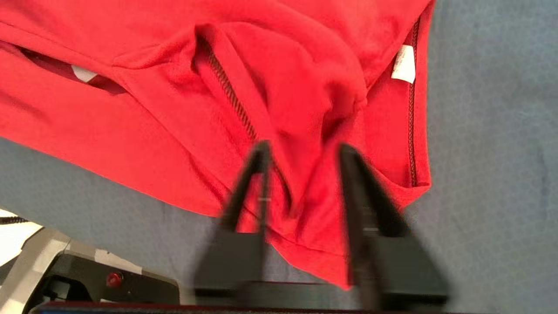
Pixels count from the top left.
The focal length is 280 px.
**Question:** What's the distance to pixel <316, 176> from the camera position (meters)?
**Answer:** It's roughly 0.195 m from the lens.

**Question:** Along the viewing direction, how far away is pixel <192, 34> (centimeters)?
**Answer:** 20.5 cm, roughly.

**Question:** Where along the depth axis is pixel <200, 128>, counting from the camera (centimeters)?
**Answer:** Close to 20.3 cm.

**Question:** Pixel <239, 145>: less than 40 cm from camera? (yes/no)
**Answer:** yes

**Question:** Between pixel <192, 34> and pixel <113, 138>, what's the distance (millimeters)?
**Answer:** Somewhere around 101 mm.

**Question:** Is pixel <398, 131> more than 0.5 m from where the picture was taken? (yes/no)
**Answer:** no

